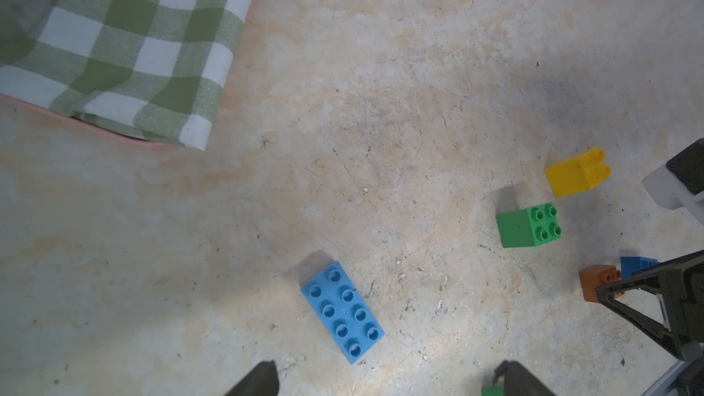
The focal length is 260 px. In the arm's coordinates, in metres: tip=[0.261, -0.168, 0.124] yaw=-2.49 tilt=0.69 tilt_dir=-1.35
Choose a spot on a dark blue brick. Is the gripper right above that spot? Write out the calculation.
Dark blue brick: at (329, 291)
Where the gripper would land: (336, 316)
Offset right in the picture: about -0.005 m
Offset up in the picture: about 0.016 m
Picture right, in the arm's axes = (cos(yaw), sin(yaw)) = (cos(-2.49), sin(-2.49)) = (-0.795, -0.606)
Picture up, in the arm's axes = (-sin(yaw), cos(yaw)) = (0.606, -0.795)
Move = offset right * picture right + offset up * picture up = -0.005 * (-0.795, -0.606) + 0.016 * (0.606, -0.795) = (0.014, -0.010) m
Goal = tip + move = (0.261, -0.168) + (0.014, -0.010) = (0.275, -0.178) m
Length of the move = sqrt(0.014^2 + (-0.010)^2) = 0.017 m
Lined up (within 0.02 m)? 0.017 < 0.02, so yes
